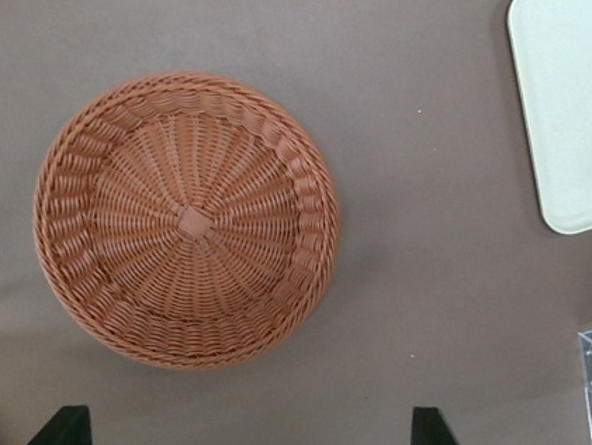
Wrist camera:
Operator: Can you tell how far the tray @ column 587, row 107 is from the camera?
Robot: about 22.7 in
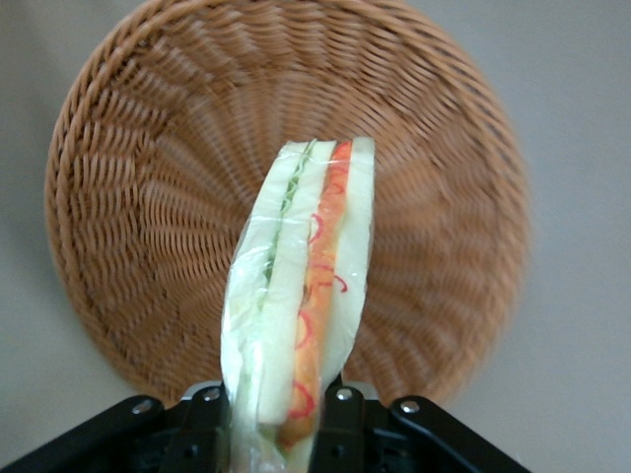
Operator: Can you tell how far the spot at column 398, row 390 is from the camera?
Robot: about 9.9 in
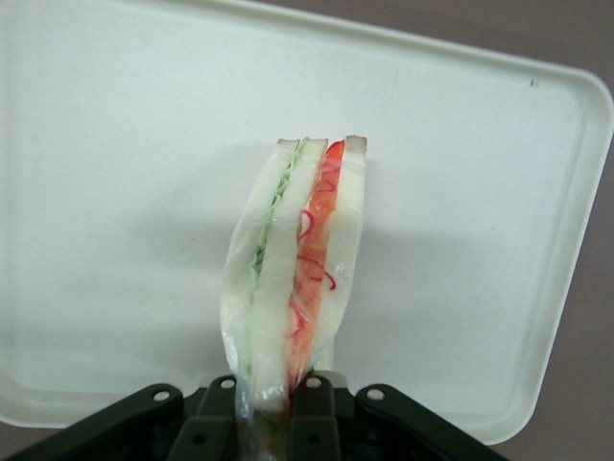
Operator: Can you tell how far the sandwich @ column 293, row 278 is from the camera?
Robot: about 5.3 in
